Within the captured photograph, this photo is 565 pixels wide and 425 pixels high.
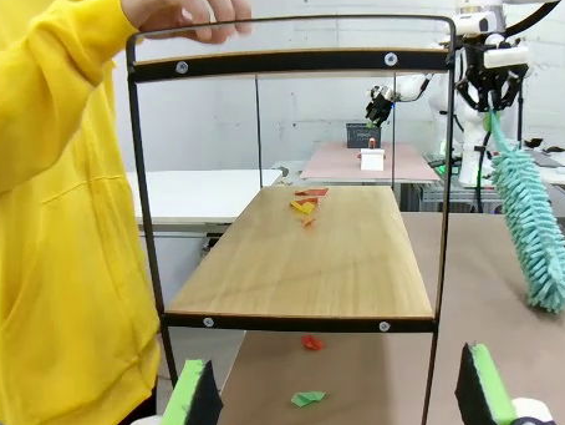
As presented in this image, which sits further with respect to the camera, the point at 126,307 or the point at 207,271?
the point at 126,307

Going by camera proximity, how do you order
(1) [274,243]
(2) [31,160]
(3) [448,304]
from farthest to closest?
1. (3) [448,304]
2. (1) [274,243]
3. (2) [31,160]

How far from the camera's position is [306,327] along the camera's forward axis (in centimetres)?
31.2

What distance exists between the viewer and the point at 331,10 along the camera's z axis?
10.333 feet

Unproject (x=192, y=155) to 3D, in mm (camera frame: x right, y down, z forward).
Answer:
(-590, -377, 2880)

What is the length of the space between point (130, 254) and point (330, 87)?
118.88 inches

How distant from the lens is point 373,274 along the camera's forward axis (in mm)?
368

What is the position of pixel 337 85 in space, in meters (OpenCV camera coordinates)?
(0.415, -0.978, 3.335)

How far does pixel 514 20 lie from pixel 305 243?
11.282 ft

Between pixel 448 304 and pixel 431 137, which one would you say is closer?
pixel 448 304

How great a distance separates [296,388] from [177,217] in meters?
0.771

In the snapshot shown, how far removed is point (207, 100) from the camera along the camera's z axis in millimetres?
3175

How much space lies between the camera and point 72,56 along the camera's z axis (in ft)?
1.035

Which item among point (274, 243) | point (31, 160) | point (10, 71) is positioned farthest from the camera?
point (274, 243)

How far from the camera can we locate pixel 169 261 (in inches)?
89.25

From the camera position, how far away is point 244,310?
323mm

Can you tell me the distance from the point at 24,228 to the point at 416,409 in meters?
0.437

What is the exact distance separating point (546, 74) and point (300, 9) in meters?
1.985

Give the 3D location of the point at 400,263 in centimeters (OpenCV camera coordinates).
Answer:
(10.4, 4.5, 38.7)

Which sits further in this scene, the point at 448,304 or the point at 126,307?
the point at 448,304

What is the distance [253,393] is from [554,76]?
356.7cm

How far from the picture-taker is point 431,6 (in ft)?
9.952

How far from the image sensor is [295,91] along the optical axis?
3386 mm
